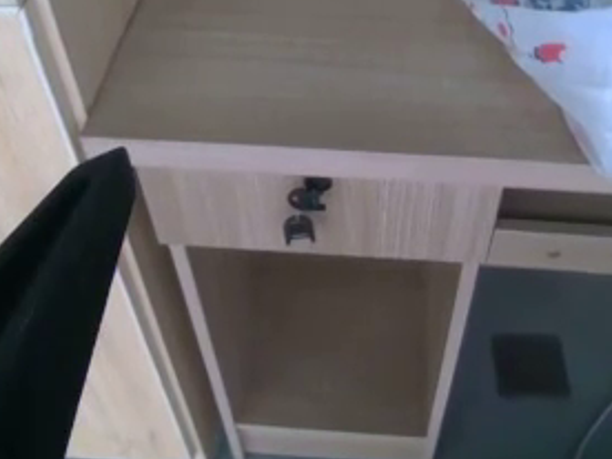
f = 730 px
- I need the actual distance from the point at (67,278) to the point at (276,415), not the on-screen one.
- roughly 92.8 cm
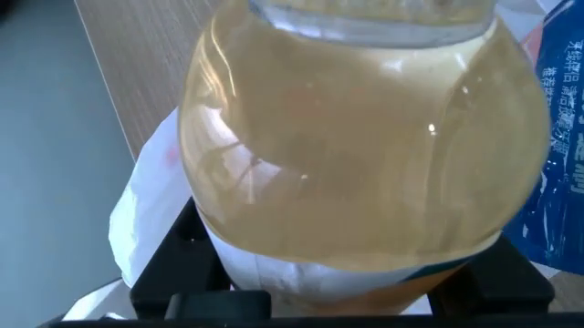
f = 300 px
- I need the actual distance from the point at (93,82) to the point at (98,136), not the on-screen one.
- roughly 23.4 cm
